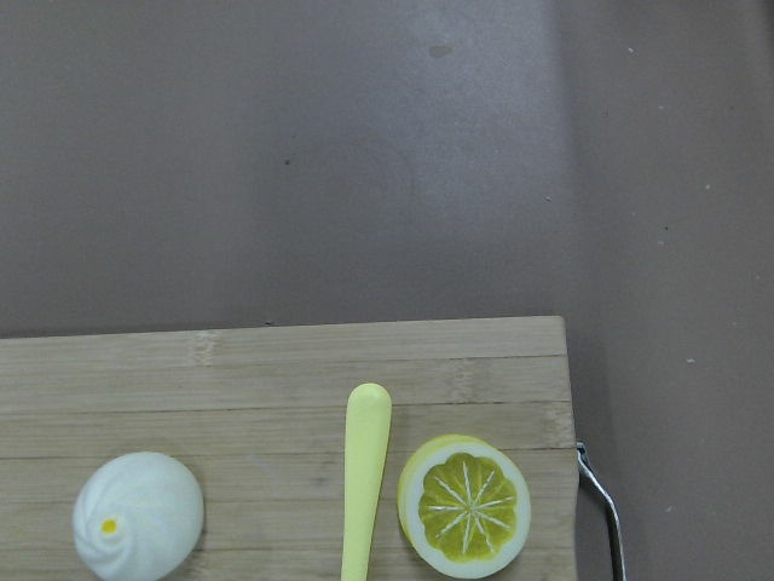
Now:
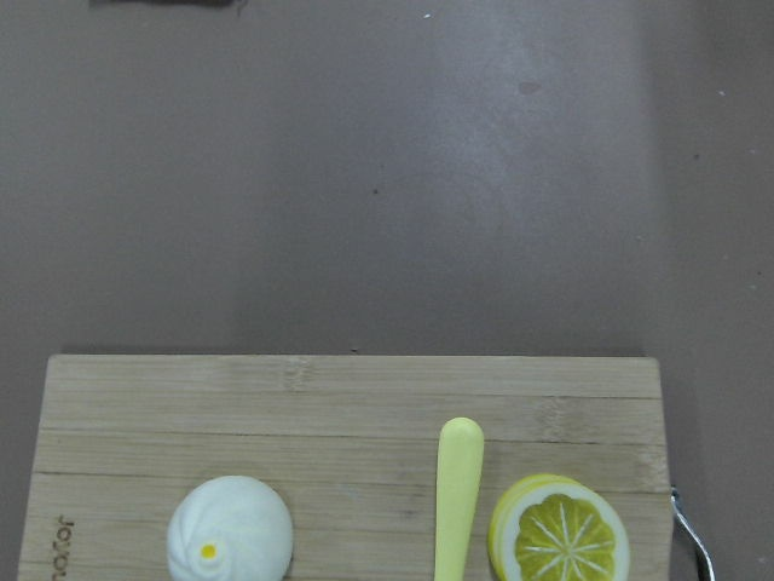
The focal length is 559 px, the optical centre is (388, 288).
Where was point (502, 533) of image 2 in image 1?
[407, 494]
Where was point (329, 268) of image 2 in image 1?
[242, 241]
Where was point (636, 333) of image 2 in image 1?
[547, 293]
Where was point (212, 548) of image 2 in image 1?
[112, 524]
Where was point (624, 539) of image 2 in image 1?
[526, 494]
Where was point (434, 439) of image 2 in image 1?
[344, 407]
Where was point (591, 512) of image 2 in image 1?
[494, 469]
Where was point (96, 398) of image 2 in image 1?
[5, 382]
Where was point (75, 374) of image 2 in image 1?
out of view
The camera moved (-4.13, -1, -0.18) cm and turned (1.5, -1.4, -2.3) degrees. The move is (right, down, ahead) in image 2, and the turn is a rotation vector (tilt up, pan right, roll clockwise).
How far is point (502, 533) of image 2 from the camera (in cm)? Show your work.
Same point in image 1: (407, 494)
Lens distortion: small
Corrected for the turn = (407, 494) rotated by (-1.5, 1.4, 2.3) degrees = (412, 512)
Shift in x = 412 - 502 = -90 px
Pixels from centre = 412 - 388 = 24 px
Depth = (focal length * move right - pixels from centre * move ahead) / shift = (559 * (-4.13) - 24 * (-0.18)) / (-90) = (-2308.67 - (-4.32)) / (-90) = -2304.35 / (-90) = 25.6 cm
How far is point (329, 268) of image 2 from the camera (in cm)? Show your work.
Same point in image 1: (242, 241)
Lens distortion: small
Corrected for the turn = (242, 241) rotated by (-1.5, 1.4, 2.3) degrees = (258, 250)
Shift in x = 258 - 329 = -71 px
Pixels from centre = 258 - 388 = -130 px
Depth = (focal length * move right - pixels from centre * move ahead) / shift = (559 * (-4.13) - (-130) * (-0.18)) / (-71) = (-2308.67 - 23.4) / (-71) = -2332.07 / (-71) = 32.8 cm
